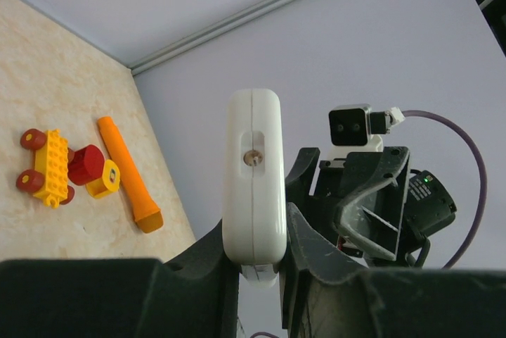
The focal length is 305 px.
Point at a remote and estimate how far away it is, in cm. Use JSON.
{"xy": [253, 175], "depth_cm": 8.4}
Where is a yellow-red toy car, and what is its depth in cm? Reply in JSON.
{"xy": [50, 166], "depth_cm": 38.4}
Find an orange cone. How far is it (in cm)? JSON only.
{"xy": [130, 175], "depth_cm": 56.3}
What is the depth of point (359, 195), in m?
0.218
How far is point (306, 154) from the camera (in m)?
0.320
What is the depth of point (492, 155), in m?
0.773
